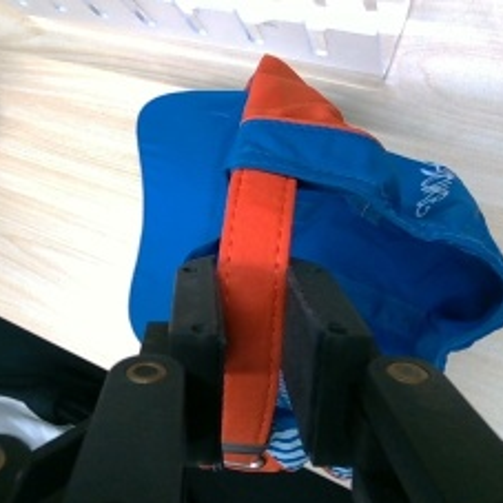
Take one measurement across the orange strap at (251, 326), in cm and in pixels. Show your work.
Physical size ~ 7.4 cm
Edges: (243, 467), (260, 171)
Apparent size = sqrt((260 - 243)**2 + (467 - 171)**2) = 296 px
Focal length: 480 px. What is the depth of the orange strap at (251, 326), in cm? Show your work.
Depth = focal length * physical size / apparent size = 480 * 7.4 / 296 = 12.0 cm
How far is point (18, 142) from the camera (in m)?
0.40
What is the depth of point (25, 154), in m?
0.40
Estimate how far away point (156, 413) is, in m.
0.06
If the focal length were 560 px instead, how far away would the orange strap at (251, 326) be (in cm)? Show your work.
Depth = focal length * physical size / apparent size = 560 * 7.4 / 296 = 14.0 cm
